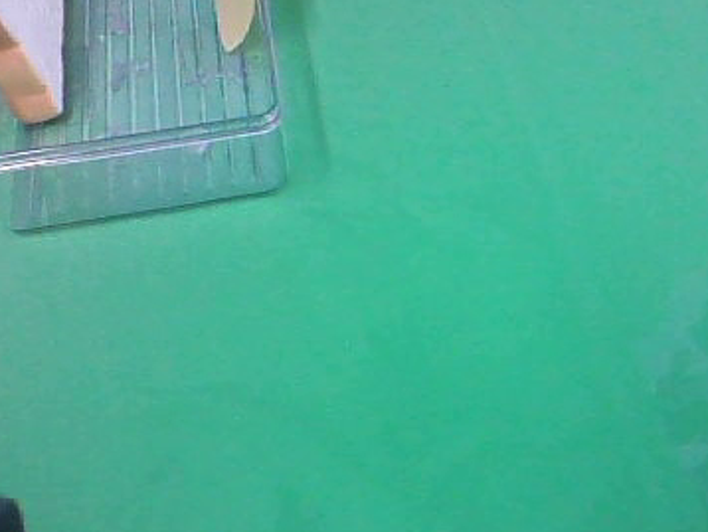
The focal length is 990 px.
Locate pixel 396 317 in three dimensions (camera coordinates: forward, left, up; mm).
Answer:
(390, -17, -20)

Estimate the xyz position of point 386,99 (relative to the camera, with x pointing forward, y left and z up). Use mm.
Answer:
(465, -15, 77)

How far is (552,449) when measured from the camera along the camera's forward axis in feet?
1.147

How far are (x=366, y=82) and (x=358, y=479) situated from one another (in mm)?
205

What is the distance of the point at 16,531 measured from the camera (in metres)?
0.117

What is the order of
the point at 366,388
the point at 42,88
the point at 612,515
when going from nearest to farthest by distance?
the point at 612,515 < the point at 366,388 < the point at 42,88

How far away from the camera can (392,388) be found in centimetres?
37.0

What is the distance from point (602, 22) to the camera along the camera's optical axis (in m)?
0.485

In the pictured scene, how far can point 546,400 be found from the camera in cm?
36.2

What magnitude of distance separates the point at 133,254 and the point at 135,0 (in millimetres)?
166

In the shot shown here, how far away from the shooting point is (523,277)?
1.301 feet

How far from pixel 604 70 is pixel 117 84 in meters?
0.231

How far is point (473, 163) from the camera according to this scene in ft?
1.430

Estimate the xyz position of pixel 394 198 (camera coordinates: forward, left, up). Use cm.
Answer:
(42.8, -1.8, 2.9)

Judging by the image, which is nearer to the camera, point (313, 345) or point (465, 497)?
point (465, 497)

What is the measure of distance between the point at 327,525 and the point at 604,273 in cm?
15.0

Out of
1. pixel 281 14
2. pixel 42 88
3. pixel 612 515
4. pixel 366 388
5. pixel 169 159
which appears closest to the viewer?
pixel 612 515

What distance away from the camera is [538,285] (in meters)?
0.393

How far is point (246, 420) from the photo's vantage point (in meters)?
0.367

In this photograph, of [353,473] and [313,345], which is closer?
[353,473]

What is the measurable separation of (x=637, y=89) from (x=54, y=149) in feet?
0.844

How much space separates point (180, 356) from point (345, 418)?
0.071 m
